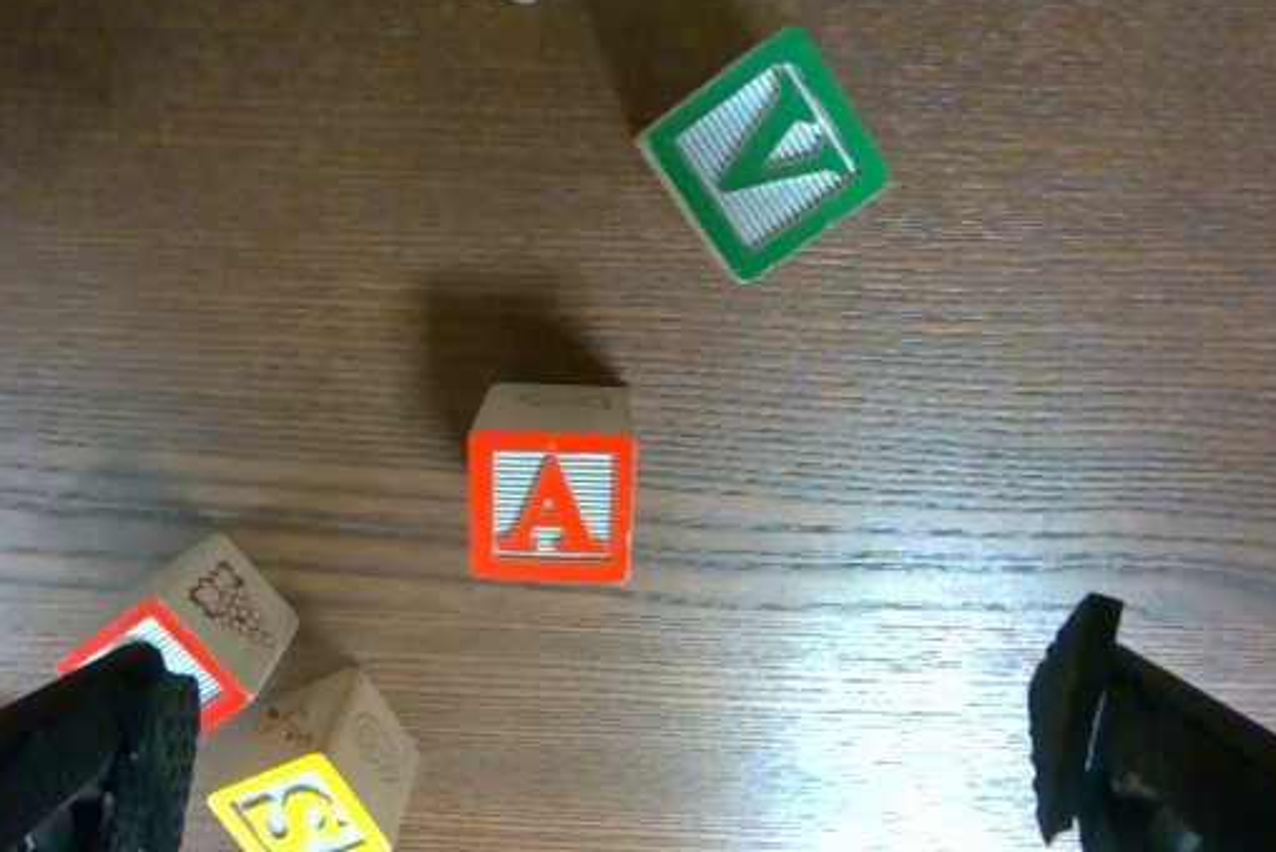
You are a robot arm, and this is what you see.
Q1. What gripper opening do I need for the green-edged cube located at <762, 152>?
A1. 3.0 cm.

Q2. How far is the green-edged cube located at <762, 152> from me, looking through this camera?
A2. 13.3 cm.

